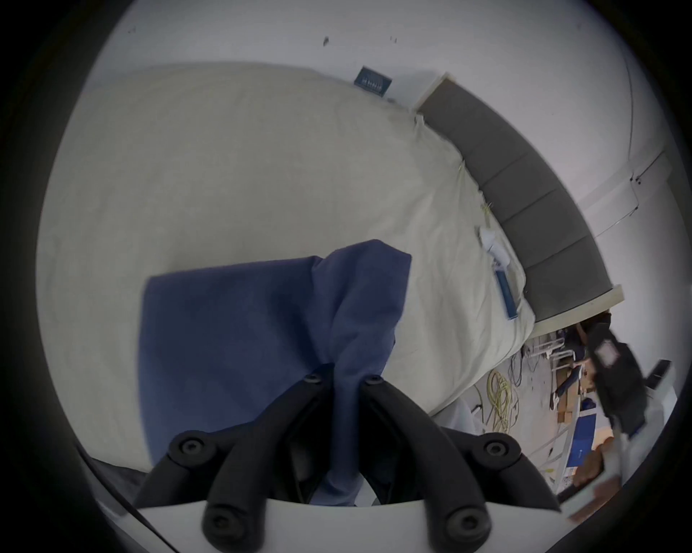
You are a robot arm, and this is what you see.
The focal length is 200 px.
> Given the spot at pixel (236, 395) and the spot at pixel (309, 205), return the one closer to the camera.
the spot at pixel (236, 395)
> Please report the distance between the lens and the spot at pixel (261, 183). I need it in m.
0.234 m
> depth of the spot at pixel (277, 185)
I need it in m.
0.244 m
> depth check: the spot at pixel (170, 246) vs the spot at pixel (373, 117), which is farther
the spot at pixel (373, 117)
> The spot at pixel (373, 117) is how far from the spot at pixel (277, 185)? I need it in m.
0.462 m
> Find the distance between the spot at pixel (295, 340) and the camera. I need it in m.
0.166 m
